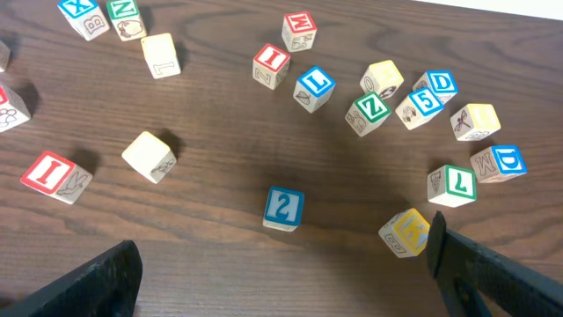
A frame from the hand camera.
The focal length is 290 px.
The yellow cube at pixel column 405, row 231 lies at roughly 243 mm from the camera.
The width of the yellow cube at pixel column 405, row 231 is 40 mm.
